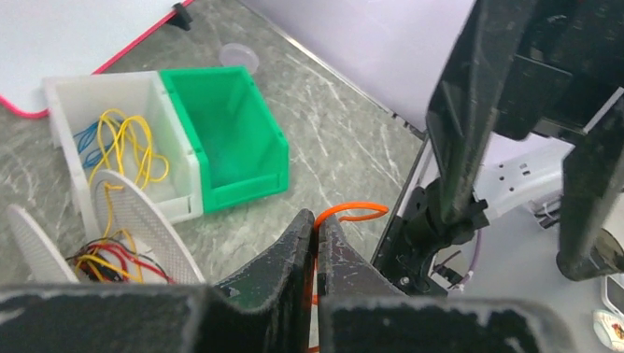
For this image, determine the depth of the spot at (207, 247). (Unit: inches) Number only. -> 19.4
Compute the depth of the spot at (617, 59) in camera coordinates. (Unit: inches) Number only. -> 7.0
Depth estimate for the spot at (2, 45), please. (Unit: inches) Number only. -> 18.8
How much further from the camera does the spot at (417, 162) appear to be than the spot at (61, 198) (inches)? Number only. -> 11.3
In this picture, how far from the camera is the spot at (544, 13) (inches)? Number only. -> 7.1
Say how far the spot at (544, 13) is from the spot at (417, 162). (Unit: inches) Number only. -> 22.6
Estimate the distance between the camera and the spot at (208, 45). (Unit: inches) Number only. -> 26.7
